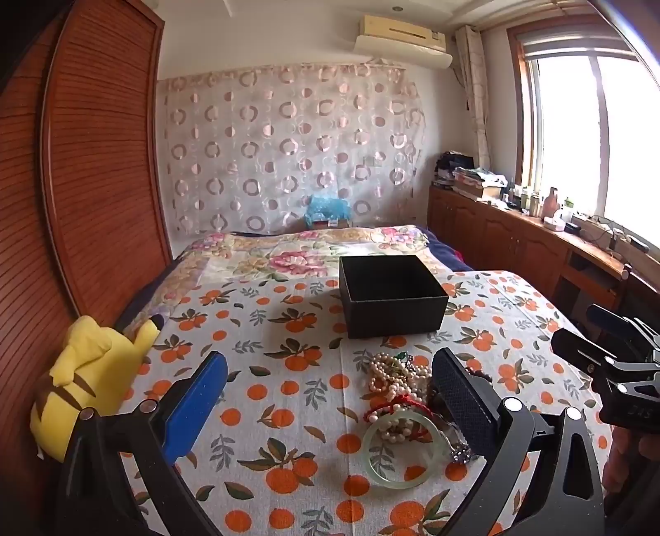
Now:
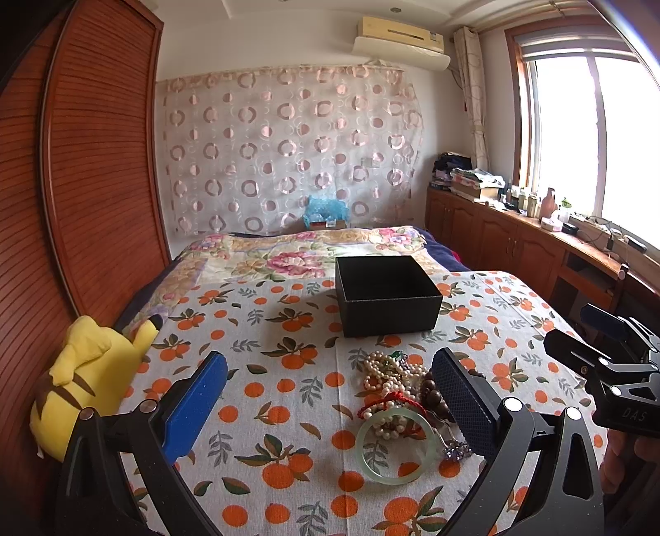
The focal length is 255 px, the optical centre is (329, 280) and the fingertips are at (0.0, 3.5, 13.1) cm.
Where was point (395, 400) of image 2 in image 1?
[402, 403]
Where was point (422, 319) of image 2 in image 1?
[428, 320]
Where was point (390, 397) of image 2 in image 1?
[396, 400]
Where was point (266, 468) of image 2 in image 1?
[270, 473]
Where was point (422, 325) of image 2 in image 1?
[427, 326]
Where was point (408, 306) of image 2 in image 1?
[414, 306]
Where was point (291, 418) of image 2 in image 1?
[295, 421]
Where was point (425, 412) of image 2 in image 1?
[431, 415]
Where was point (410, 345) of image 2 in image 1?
[416, 346]
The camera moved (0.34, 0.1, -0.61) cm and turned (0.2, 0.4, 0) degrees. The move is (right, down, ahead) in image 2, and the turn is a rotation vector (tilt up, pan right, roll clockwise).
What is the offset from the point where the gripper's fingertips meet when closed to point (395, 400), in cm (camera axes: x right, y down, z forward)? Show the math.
Same point in image 1: (402, 403)
Lens distortion: too large to triangulate
Depth: about 22.9 cm
Right of the camera: about 6.6 cm
Down from the camera: about 12.0 cm
From the fingertips = (right, down, depth) - fingertips = (6.6, 12.0, 22.9) - (0.0, 3.5, 13.1) = (6.6, 8.5, 9.8) cm
Between the fingers? no
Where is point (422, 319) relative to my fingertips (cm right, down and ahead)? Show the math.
Same point in image 1: (428, 320)
Lens distortion: small
With the camera's turn undone = (428, 320) rotated by (-0.2, -0.4, 0) degrees = (426, 321)
Parallax in x = 426 - 422 = 4 px, too small to triangulate
Depth: about 31.5 cm
Right of the camera: about 12.2 cm
Down from the camera: about 5.1 cm
From the fingertips = (right, down, depth) - fingertips = (12.2, 5.1, 31.5) - (0.0, 3.5, 13.1) = (12.2, 1.6, 18.4) cm
Between the fingers? no
